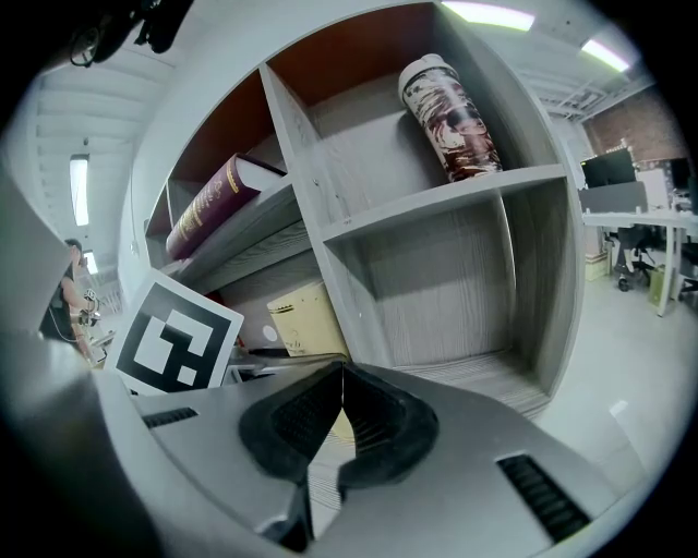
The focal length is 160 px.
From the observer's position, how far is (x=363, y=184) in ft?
0.786

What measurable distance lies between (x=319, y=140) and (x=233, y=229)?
7.92 inches

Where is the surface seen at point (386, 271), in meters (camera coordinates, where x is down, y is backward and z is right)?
(-0.014, -0.270, 0.065)

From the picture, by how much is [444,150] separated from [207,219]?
28.6 cm

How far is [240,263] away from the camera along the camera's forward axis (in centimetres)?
33.7

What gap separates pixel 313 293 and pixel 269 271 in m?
0.229

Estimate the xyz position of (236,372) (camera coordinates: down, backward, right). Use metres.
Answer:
(0.056, -0.081, -0.067)

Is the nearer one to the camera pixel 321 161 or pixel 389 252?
pixel 321 161

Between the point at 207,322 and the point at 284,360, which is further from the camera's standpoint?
the point at 284,360

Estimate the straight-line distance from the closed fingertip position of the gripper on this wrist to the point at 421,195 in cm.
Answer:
13.2

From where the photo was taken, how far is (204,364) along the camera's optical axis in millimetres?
67

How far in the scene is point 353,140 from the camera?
0.222 metres

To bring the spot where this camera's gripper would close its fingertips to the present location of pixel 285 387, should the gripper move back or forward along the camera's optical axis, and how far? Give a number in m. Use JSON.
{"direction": "back", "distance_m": 0.038}

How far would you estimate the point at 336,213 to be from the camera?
0.661 ft

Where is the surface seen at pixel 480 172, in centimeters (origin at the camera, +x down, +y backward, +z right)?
(-11.4, -12.7, 14.0)

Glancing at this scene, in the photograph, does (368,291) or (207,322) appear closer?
(207,322)

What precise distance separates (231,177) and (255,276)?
27.3cm

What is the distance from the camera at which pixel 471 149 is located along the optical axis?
12.1 centimetres

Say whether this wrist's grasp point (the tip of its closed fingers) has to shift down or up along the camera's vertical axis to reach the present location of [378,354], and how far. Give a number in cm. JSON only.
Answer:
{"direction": "down", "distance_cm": 5.6}

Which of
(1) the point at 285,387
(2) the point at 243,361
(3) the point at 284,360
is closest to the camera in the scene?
(1) the point at 285,387

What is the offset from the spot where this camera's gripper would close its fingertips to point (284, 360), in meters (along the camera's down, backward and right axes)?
(0.013, -0.018, -0.046)

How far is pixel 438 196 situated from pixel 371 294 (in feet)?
0.605

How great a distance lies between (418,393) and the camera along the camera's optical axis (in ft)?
0.208

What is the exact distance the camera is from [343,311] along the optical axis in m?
0.155

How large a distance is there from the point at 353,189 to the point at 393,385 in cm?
26.4

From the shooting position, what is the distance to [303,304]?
0.152 metres

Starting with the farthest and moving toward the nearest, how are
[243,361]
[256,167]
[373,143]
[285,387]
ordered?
[373,143], [256,167], [243,361], [285,387]
